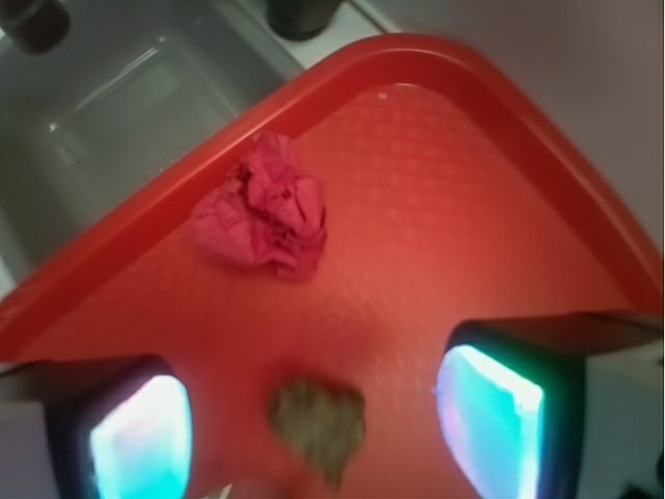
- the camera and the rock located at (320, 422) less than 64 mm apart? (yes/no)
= no
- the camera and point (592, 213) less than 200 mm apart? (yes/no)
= yes
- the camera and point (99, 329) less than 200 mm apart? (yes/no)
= yes
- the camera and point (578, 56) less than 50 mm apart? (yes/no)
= no
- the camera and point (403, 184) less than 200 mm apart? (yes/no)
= yes
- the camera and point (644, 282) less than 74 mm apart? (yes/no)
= no
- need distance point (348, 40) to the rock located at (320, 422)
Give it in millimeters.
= 178
